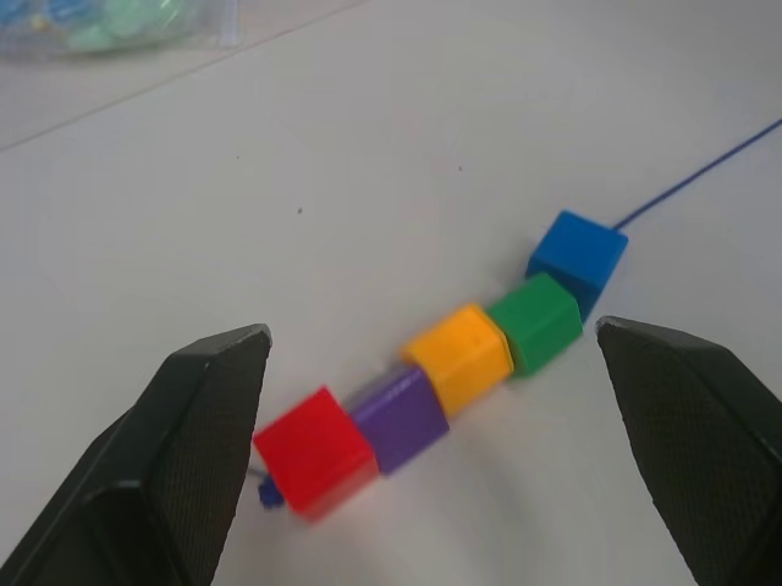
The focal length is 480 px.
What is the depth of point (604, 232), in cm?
20.4
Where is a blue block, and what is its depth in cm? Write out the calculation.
Pixel: (579, 250)
Opposite edges: (540, 242), (607, 280)
Apparent size = sqrt((607 - 540)**2 + (280 - 242)**2) = 77 px
Actual size ~ 3.1 cm
Depth = focal length * actual size / apparent size = 480 * 3.1 / 77 = 19.3 cm
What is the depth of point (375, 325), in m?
0.23
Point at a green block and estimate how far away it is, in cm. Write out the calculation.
Pixel: (539, 318)
Opposite edges: (513, 292), (557, 354)
Apparent size = sqrt((557 - 513)**2 + (354 - 292)**2) = 76 px
Actual size ~ 3.1 cm
Depth = focal length * actual size / apparent size = 480 * 3.1 / 76 = 19.6 cm
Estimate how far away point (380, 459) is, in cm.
17.9
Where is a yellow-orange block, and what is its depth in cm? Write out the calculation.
Pixel: (462, 354)
Opposite edges: (430, 379), (498, 330)
Apparent size = sqrt((498 - 430)**2 + (379 - 330)**2) = 84 px
Actual size ~ 3.3 cm
Depth = focal length * actual size / apparent size = 480 * 3.3 / 84 = 18.9 cm
